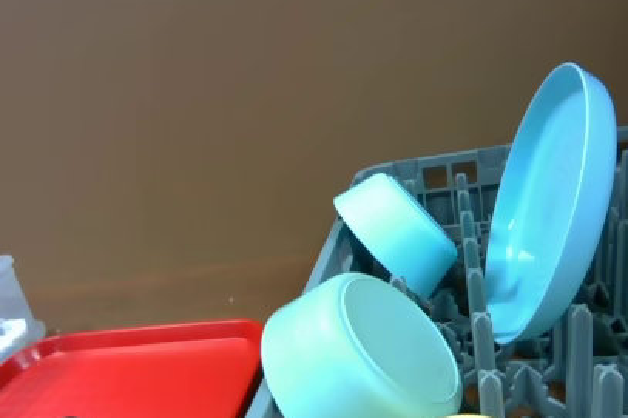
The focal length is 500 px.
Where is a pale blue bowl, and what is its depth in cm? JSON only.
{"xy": [554, 193], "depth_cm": 37.2}
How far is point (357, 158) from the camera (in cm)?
58.8
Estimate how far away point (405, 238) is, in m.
0.387
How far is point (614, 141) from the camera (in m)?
0.255
